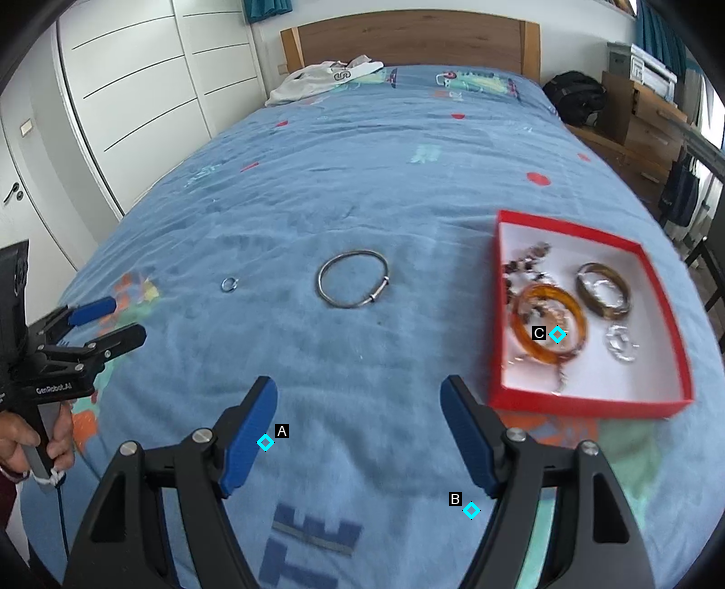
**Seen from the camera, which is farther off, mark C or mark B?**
Mark C.

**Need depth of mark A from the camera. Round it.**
7 inches.

